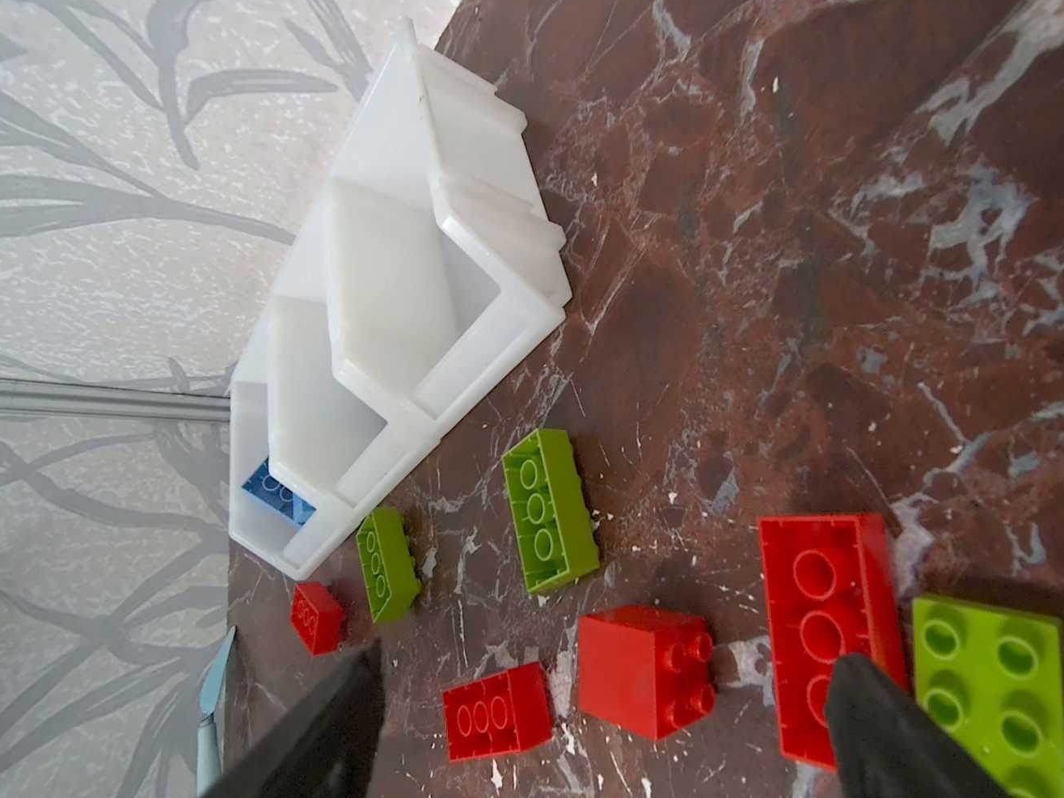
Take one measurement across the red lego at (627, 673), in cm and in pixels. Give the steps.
Real size ≈ 4.9 cm
Edges: (579, 673), (708, 673)
Apparent size = 708 - 579 = 129 px
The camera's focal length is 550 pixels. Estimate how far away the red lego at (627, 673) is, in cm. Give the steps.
Depth = focal length × real size / apparent size = 550 × 4.9 / 129 = 20.9 cm
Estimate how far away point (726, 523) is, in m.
0.209
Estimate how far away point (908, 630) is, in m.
0.161
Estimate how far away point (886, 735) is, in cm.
7.4
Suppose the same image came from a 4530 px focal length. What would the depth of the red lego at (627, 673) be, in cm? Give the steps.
Depth = focal length × real size / apparent size = 4530 × 4.9 / 129 = 172.1 cm
